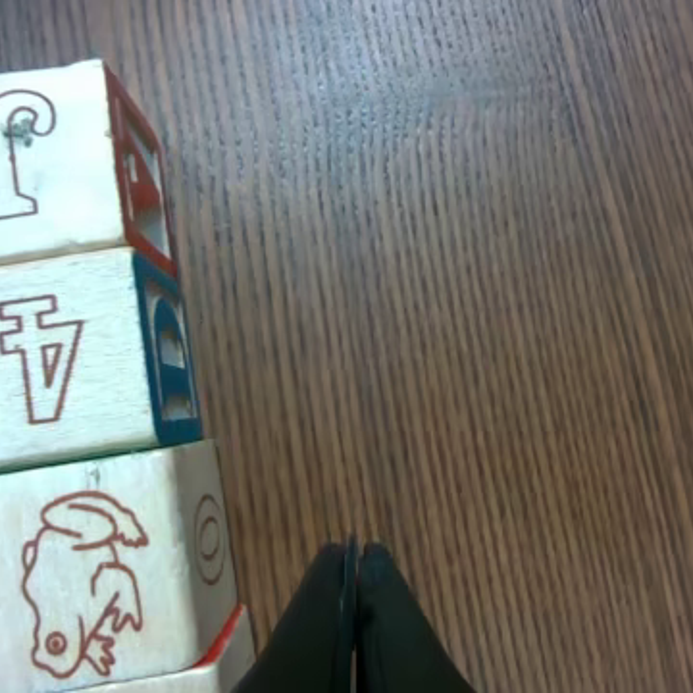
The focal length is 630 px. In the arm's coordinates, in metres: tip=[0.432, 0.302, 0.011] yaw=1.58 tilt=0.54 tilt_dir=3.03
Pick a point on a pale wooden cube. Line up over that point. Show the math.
Pale wooden cube: pixel (99, 532)
Spot straight below the gripper: (347, 545)
Error right in the picture ≈ -0.036 m
Error up in the picture ≈ 0.008 m
Picture right, in the arm's axes = (cos(yaw), sin(yaw)) = (cos(1.58), sin(1.58)) = (-0.009, 1.000)
Picture up, in the arm's axes = (-sin(yaw), cos(yaw)) = (-1.000, -0.009)
Move = error right × picture right + error up × picture up = -0.036 × (-0.009, 1.000) + 0.008 × (-1.000, -0.009) = (-0.008, -0.036) m
Target = tip + move = (0.432, 0.302) + (-0.008, -0.036) = (0.424, 0.266) m
Length of the move = √((-0.008)² + (-0.036)²) = 0.037 m
Lined up already (within 0.02 m)? 0.037 ≥ 0.02, so no
